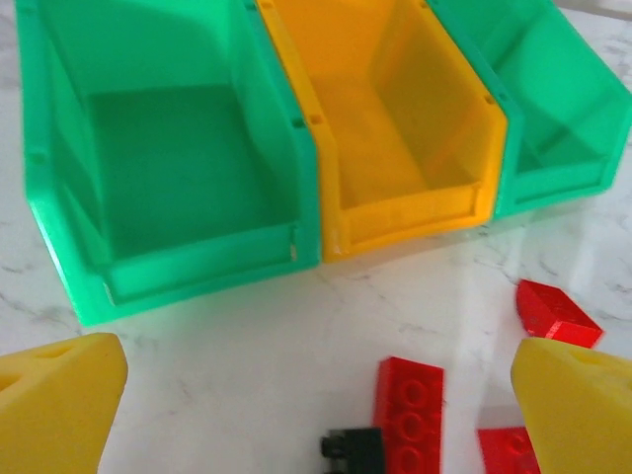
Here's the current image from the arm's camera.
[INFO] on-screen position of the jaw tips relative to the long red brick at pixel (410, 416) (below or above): above
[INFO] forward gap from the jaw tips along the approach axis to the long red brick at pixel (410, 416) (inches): 2.3
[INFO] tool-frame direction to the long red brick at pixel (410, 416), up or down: down
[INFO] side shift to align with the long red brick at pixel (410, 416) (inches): 1.8 to the right
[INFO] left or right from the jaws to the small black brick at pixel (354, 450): right
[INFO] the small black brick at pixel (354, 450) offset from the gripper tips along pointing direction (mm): 36
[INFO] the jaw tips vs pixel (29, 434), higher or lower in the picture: higher
